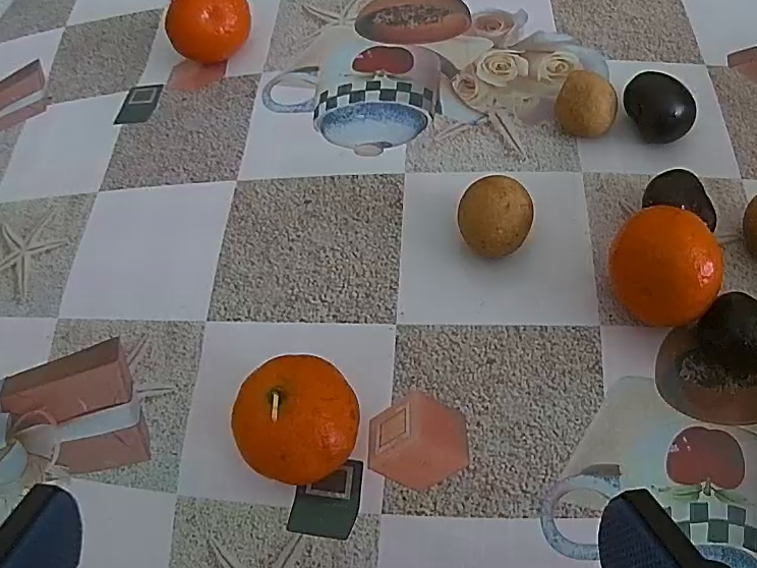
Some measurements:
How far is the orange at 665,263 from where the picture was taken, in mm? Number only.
164
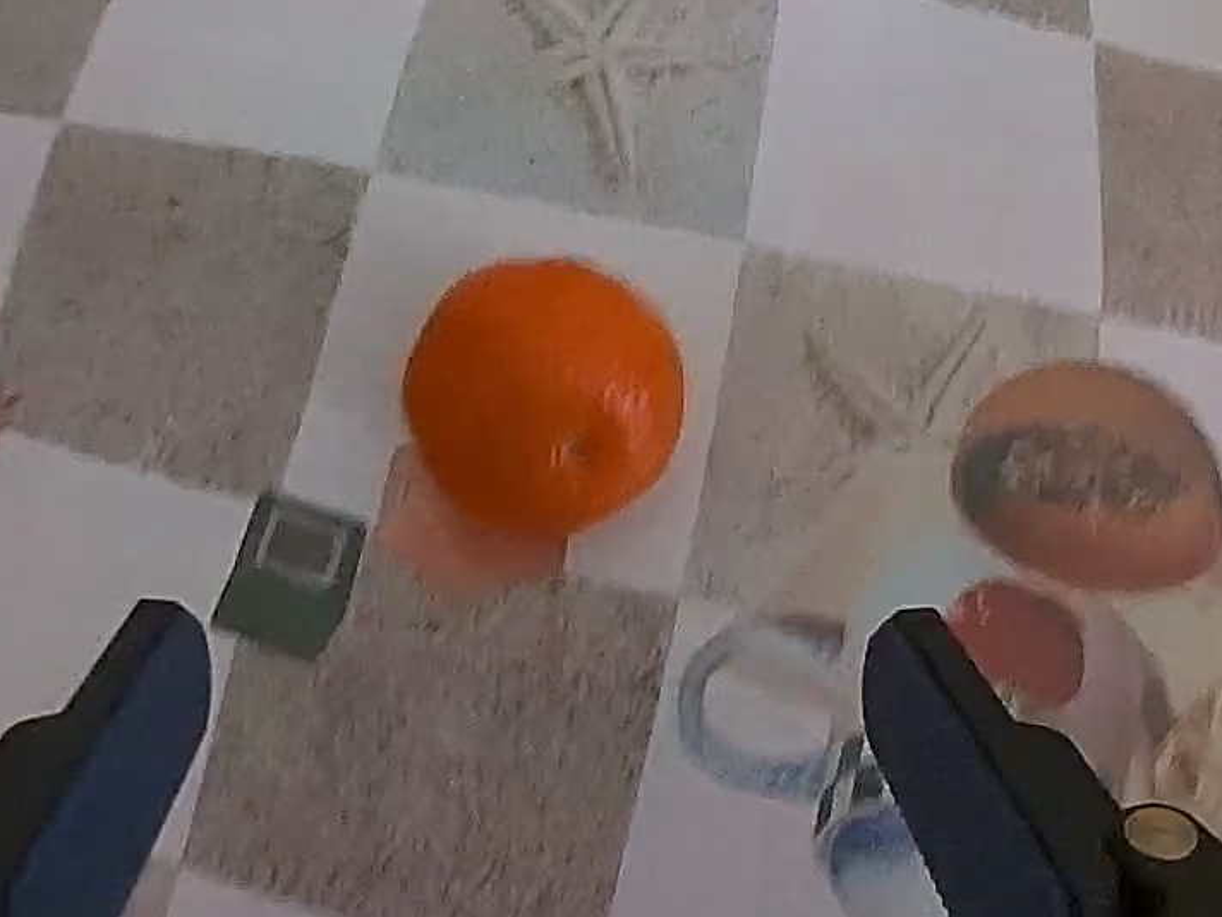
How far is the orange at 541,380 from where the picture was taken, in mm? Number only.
138
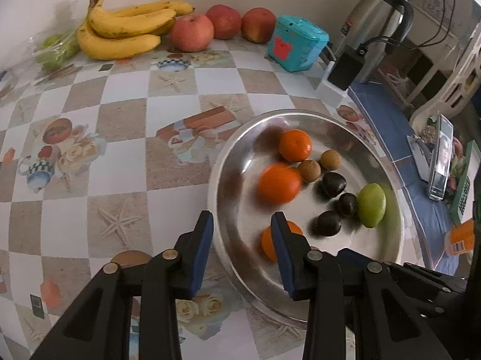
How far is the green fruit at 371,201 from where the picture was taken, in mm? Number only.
192
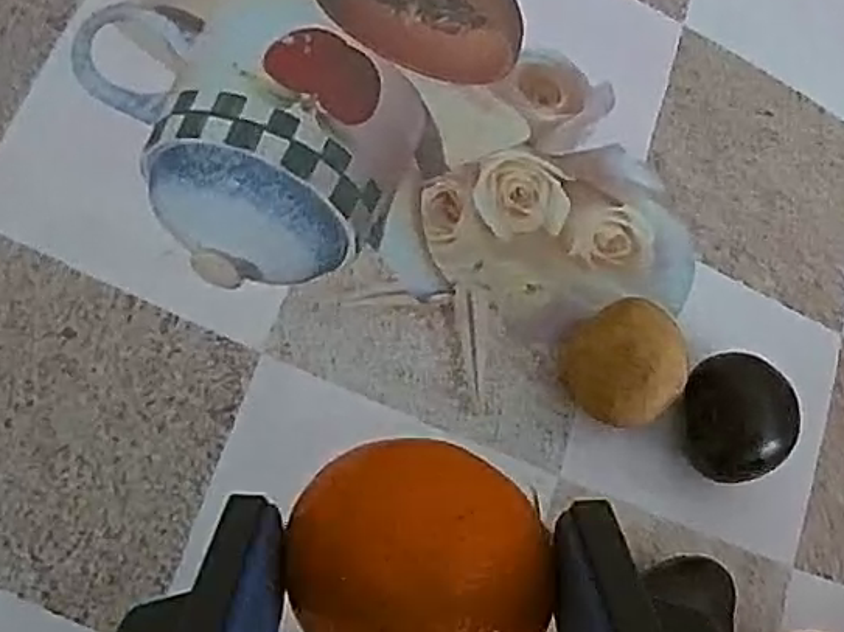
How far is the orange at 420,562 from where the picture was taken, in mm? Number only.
109
